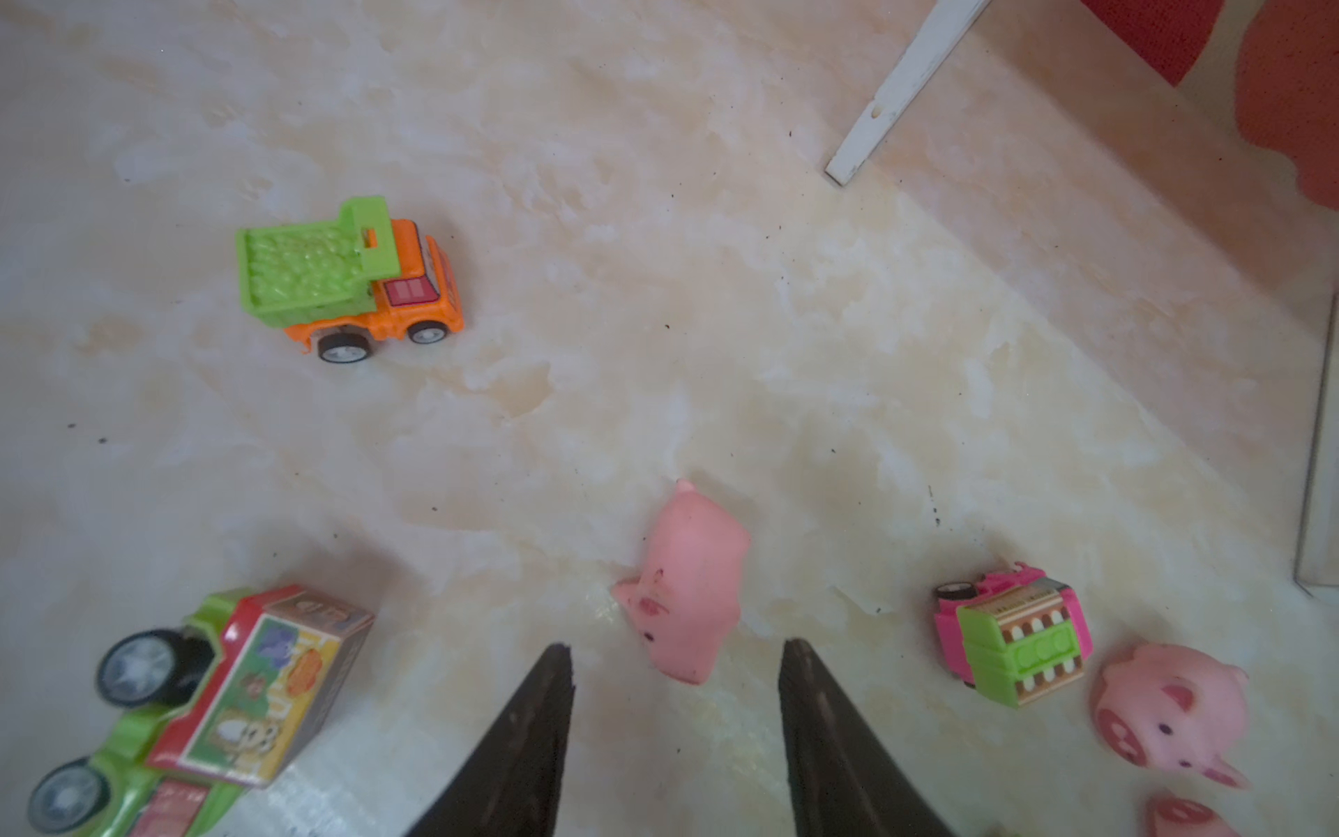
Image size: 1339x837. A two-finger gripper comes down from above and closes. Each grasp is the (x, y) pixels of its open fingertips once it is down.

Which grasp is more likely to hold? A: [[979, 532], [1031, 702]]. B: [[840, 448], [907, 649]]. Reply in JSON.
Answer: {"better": "A", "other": "slips"}

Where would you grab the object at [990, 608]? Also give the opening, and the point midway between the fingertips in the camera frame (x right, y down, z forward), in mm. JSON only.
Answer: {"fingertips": [[955, 520], [1025, 733]], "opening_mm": 67, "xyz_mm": [111, 75, 166]}

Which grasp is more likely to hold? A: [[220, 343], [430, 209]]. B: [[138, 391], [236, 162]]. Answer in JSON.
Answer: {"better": "A", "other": "misses"}

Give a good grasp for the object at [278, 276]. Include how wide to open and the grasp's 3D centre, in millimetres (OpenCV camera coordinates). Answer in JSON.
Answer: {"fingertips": [[374, 190], [391, 418]], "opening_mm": 74, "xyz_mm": [-92, -29, 146]}

